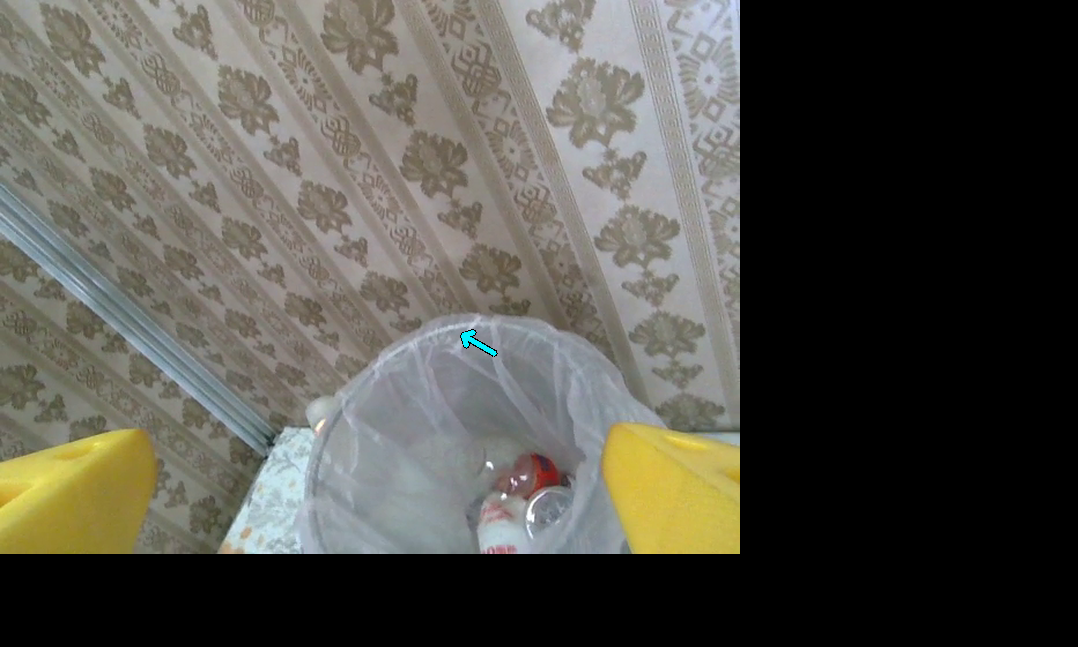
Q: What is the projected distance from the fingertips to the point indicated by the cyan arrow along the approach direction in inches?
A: 12.6
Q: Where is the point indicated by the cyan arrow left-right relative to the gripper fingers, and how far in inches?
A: right by 3.6
